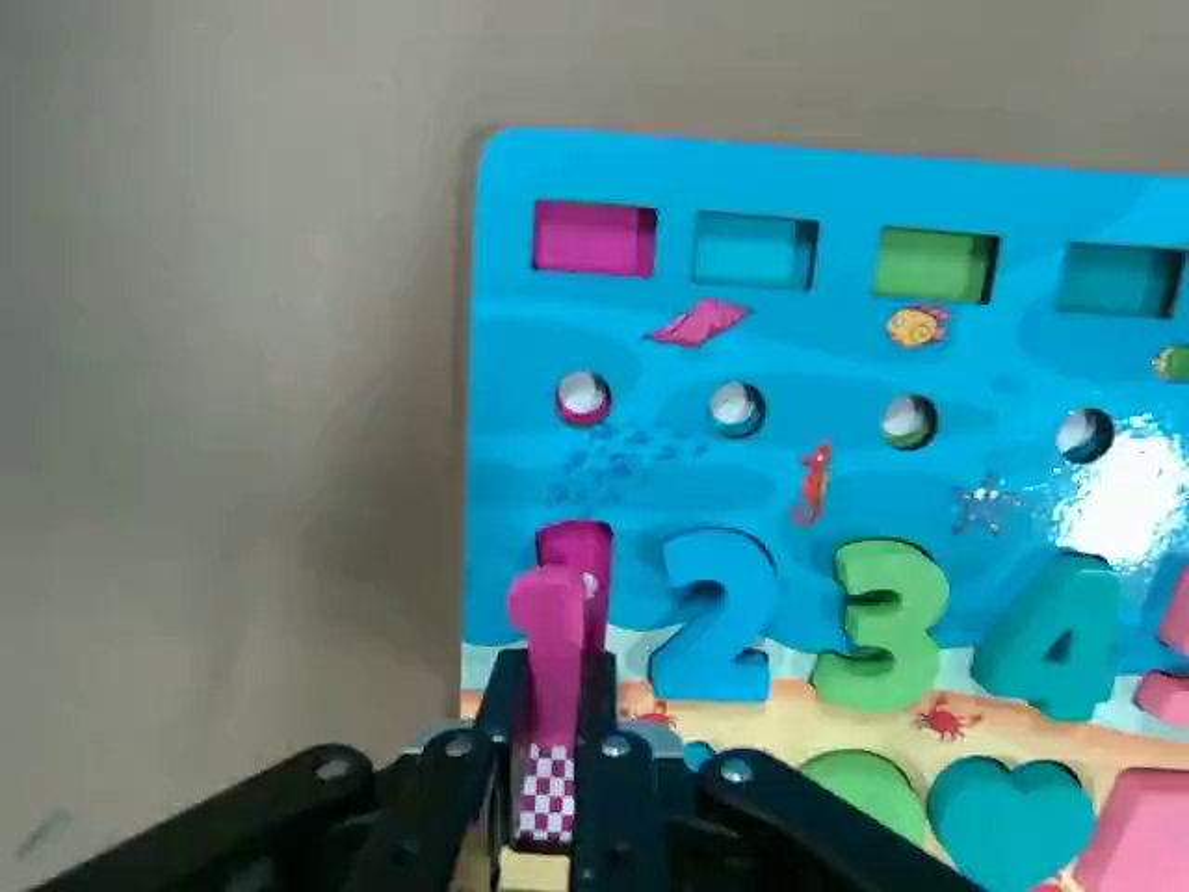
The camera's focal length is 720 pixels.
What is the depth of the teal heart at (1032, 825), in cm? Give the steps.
True size ≈ 3.7 cm
Edges: (933, 825), (1093, 825)
Apparent size = 1093 − 933 = 160 px
Distance = focal length × true size ÷ apparent size = 720 × 3.7 ÷ 160 = 16.6 cm
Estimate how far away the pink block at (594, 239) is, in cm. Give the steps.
True size ≈ 2.4 cm
Edges: (533, 235), (654, 243)
Apparent size = √((654 − 533)² + (243 − 235)²) = 121 px
Distance = focal length × true size ÷ apparent size = 720 × 2.4 ÷ 121 = 14.3 cm
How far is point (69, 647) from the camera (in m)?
0.167
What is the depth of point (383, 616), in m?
0.165
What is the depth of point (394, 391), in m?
0.154
